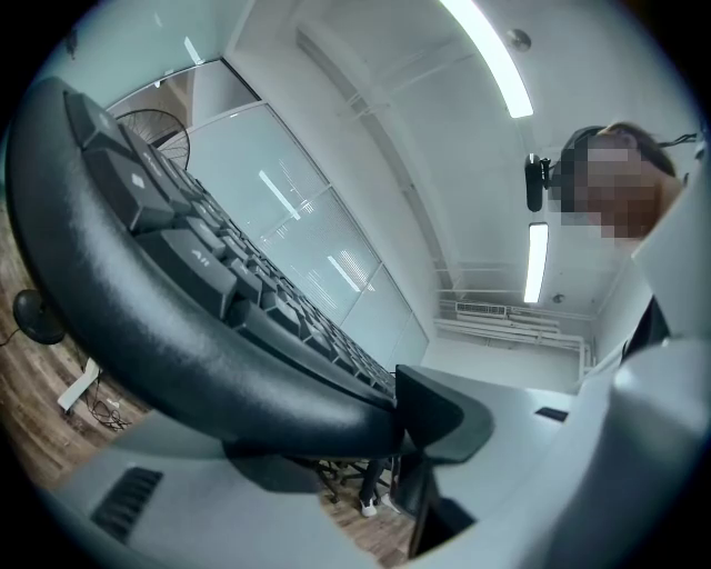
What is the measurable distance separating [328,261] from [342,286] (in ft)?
0.983

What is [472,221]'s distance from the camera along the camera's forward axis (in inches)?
82.61

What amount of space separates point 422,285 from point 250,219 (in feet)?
8.889

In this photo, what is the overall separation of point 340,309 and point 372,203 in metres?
1.338

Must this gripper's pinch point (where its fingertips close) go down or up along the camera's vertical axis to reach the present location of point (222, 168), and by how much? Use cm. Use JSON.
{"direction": "up", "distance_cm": 93.3}

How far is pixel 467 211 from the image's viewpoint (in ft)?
6.702

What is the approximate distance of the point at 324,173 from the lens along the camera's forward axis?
1488 millimetres

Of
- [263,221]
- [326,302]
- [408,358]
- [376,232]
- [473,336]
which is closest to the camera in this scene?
[263,221]

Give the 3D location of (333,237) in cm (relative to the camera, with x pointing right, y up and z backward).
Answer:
(-22.3, 49.2, -164.5)

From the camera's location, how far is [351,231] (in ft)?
5.902

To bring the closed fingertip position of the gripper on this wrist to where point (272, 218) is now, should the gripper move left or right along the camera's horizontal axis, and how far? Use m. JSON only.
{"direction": "left", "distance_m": 0.678}

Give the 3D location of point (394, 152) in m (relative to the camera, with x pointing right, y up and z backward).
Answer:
(0.539, 1.856, -1.953)

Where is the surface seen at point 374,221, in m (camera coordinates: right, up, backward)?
(0.233, 0.799, -2.000)

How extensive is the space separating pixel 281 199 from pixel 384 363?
2.344 metres

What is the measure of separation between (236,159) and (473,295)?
4174mm

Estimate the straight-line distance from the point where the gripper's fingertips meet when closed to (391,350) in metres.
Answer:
2.477

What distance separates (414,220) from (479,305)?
1.877 metres

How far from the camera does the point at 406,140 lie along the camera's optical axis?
1661mm

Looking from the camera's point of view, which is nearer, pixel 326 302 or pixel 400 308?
pixel 326 302

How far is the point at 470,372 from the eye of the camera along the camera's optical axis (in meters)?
2.659

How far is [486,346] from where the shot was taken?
2863 mm

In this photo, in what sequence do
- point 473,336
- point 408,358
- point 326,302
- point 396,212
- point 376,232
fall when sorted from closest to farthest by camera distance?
point 326,302
point 376,232
point 396,212
point 408,358
point 473,336

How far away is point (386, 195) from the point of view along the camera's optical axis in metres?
2.140

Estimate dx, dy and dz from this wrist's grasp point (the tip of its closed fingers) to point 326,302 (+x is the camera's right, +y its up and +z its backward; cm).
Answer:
(-29.7, -10.7, -149.0)

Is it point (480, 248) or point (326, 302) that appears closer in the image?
point (326, 302)

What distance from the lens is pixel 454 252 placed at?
2.630 meters

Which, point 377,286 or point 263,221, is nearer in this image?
point 263,221
